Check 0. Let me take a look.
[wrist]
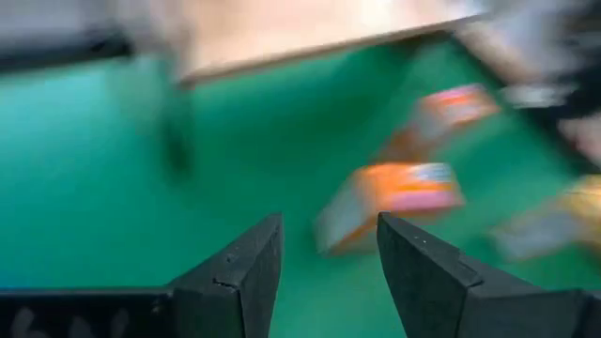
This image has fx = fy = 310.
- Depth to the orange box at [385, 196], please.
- approx. 9.0 inches
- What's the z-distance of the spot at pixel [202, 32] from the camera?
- approx. 8.6 inches
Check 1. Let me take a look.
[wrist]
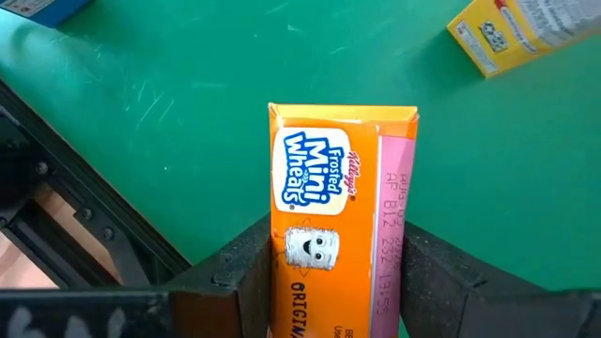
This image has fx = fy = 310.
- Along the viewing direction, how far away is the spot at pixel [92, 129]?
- approx. 8.6 inches
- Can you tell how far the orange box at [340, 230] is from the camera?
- approx. 3.2 inches
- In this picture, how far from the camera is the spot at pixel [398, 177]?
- approx. 3.2 inches
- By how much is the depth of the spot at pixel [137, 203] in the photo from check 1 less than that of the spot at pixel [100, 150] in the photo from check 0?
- 3.0 inches
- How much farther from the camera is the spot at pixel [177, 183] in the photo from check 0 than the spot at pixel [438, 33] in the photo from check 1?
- 4.4 inches
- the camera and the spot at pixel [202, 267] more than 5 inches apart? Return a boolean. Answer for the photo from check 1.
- false
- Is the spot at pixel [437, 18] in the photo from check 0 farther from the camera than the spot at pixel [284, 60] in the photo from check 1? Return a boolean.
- true
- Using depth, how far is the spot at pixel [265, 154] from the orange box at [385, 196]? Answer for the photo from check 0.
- approx. 6.8 inches
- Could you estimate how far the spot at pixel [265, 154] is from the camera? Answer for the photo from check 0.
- approx. 14.1 inches
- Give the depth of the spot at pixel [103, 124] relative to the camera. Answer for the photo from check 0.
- approx. 12.4 inches
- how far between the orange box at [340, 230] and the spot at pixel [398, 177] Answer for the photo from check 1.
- approx. 0.8 inches
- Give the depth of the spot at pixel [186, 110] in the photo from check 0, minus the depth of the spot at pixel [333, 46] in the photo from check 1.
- 6.0 inches
